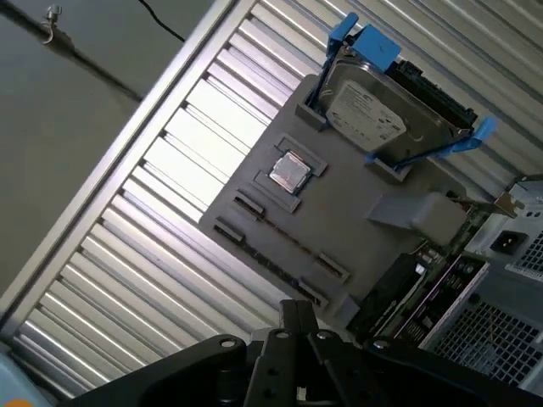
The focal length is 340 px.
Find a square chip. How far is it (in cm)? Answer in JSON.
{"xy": [291, 171], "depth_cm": 34.6}
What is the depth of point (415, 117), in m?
0.226
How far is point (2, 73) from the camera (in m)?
1.073
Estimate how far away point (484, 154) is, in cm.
36.4
